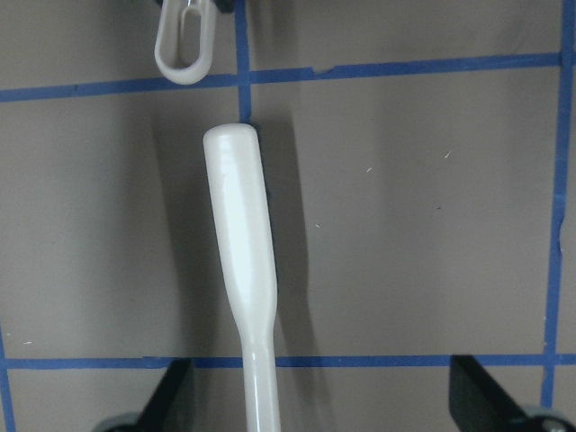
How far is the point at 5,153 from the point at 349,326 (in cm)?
32.7

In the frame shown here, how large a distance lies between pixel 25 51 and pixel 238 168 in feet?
0.708

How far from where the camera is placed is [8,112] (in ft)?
1.144

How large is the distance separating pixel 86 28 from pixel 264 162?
178 mm

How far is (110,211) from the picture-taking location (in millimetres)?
354

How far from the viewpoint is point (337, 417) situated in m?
0.366

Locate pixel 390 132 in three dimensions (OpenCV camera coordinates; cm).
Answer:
(7.9, -6.6, 32.8)

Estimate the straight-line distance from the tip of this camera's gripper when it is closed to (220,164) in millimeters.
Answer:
167

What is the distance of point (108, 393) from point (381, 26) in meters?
0.391

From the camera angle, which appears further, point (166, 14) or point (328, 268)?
point (328, 268)

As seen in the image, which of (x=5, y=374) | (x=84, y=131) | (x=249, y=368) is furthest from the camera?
(x=5, y=374)

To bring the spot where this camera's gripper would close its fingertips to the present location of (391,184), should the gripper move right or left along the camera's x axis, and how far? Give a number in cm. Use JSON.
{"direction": "right", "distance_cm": 6.9}

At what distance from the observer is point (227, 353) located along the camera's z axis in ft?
1.198

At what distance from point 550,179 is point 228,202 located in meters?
0.249

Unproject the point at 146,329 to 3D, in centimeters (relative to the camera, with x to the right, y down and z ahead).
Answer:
(-12.6, 9.9, 36.8)

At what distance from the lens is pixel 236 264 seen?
293 mm

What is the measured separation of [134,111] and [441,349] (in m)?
0.322

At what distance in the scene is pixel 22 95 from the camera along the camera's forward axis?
0.346m

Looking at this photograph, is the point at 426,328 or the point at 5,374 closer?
the point at 426,328

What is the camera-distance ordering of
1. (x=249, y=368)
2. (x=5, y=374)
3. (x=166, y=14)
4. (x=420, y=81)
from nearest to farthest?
(x=166, y=14), (x=249, y=368), (x=420, y=81), (x=5, y=374)

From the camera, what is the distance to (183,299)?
36.1cm

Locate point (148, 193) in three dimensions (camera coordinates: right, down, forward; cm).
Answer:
(-11.7, -2.0, 34.9)

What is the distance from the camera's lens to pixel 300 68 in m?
0.326

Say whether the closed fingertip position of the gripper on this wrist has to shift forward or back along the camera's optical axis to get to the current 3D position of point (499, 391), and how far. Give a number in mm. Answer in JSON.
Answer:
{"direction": "back", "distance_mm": 41}

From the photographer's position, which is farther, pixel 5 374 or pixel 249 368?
pixel 5 374

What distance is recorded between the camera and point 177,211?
350mm

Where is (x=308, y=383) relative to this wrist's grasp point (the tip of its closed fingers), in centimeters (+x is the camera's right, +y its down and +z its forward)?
(0.4, 8.7, 20.3)
